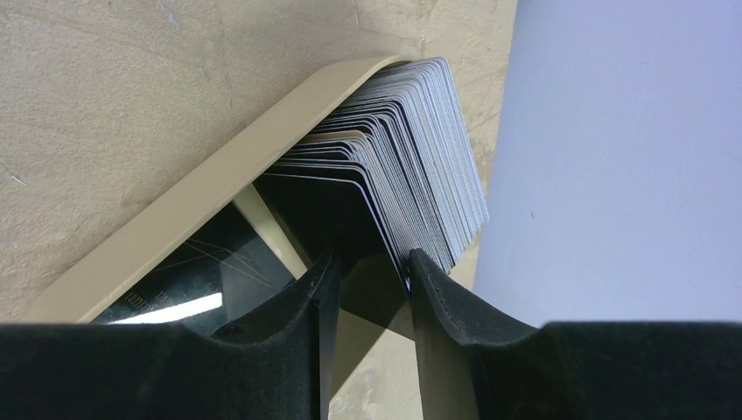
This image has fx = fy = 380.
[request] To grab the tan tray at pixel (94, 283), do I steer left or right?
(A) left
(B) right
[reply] (A)
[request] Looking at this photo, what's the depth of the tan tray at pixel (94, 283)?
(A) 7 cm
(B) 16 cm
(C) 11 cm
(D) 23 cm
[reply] (C)
